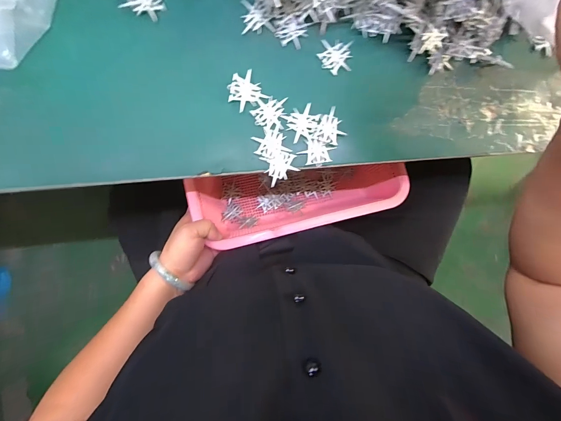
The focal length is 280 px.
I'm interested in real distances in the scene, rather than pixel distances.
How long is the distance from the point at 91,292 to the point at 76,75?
3.190 feet

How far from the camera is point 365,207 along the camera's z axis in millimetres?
387

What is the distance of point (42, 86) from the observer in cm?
28.2

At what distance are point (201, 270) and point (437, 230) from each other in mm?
374

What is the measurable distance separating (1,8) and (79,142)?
124 mm

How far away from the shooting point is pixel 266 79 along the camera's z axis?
0.954 feet

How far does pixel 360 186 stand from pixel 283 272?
9.67 inches

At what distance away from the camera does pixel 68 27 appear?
274mm

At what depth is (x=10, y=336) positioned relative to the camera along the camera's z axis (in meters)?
0.98

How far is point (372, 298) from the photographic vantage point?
215mm

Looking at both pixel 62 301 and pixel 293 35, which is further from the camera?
pixel 62 301

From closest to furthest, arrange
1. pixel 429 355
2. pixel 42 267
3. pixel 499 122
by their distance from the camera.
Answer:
pixel 429 355 → pixel 499 122 → pixel 42 267

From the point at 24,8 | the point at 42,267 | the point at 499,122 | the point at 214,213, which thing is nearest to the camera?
the point at 24,8

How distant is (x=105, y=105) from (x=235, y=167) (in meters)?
0.16

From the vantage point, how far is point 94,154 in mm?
319

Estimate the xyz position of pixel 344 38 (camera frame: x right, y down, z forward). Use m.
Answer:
(0.069, -0.184, 0.295)

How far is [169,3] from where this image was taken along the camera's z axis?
11.03 inches

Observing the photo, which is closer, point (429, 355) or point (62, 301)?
point (429, 355)

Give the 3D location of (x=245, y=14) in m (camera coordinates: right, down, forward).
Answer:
(-0.037, -0.205, 0.287)

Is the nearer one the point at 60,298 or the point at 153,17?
the point at 153,17

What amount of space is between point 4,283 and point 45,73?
3.342 ft

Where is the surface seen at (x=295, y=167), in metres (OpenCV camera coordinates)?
(0.017, -0.046, 0.299)

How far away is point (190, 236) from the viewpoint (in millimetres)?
326
